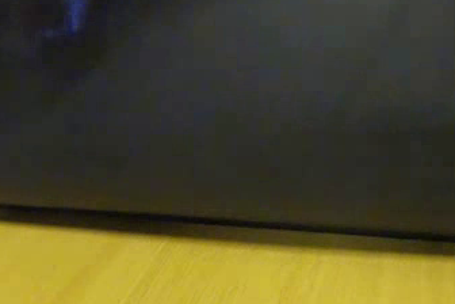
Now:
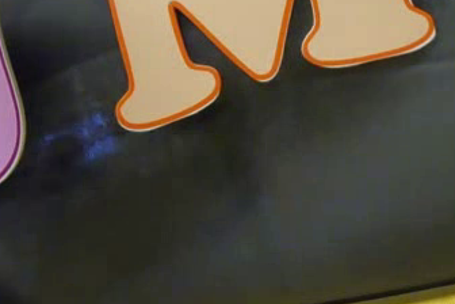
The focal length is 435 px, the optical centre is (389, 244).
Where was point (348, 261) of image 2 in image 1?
[177, 168]
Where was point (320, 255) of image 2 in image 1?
[145, 153]
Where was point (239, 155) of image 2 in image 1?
[83, 9]
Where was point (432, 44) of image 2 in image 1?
out of view
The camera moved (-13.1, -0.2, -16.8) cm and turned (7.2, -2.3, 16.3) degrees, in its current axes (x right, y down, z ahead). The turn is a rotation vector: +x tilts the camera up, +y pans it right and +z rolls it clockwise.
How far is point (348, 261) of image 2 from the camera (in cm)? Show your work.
Match in image 1: (177, 168)
Lens distortion: too large to triangulate
Estimated depth ≈ 52.4 cm
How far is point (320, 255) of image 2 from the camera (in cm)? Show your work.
Match in image 1: (145, 153)
Lens distortion: too large to triangulate
Estimated depth ≈ 51.8 cm
